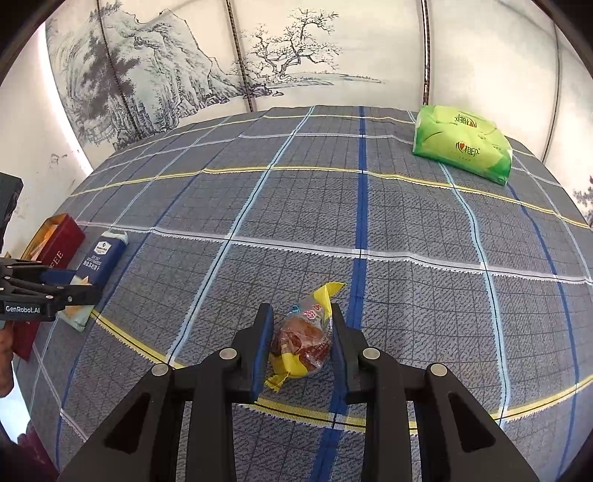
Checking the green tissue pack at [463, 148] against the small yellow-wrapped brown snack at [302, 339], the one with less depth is the small yellow-wrapped brown snack.
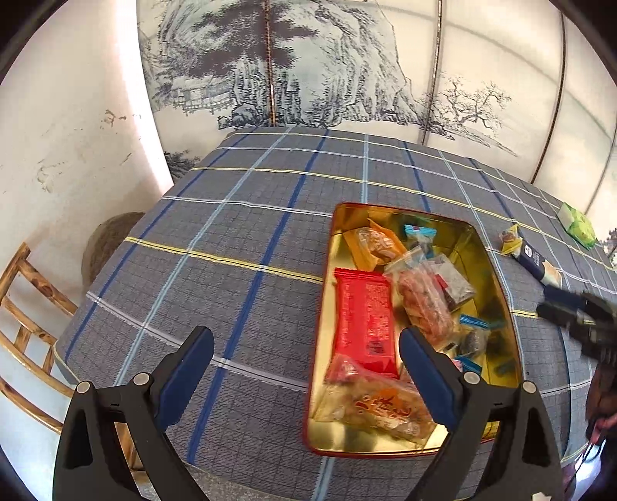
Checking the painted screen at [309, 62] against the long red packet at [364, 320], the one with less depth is the long red packet.
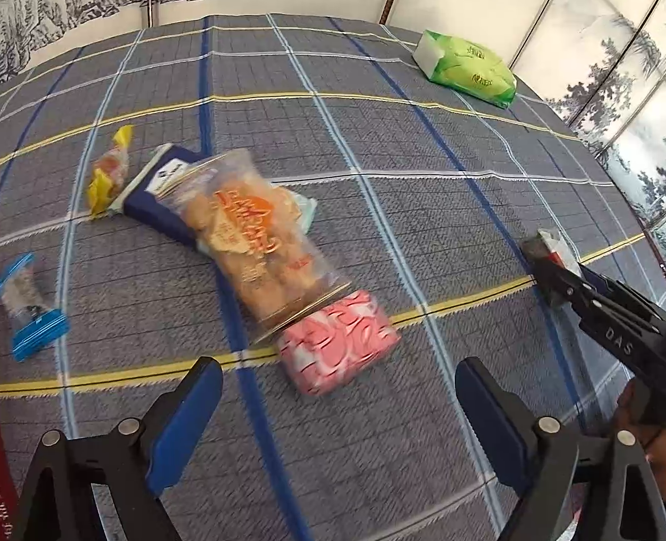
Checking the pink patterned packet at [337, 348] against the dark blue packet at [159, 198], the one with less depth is the pink patterned packet.
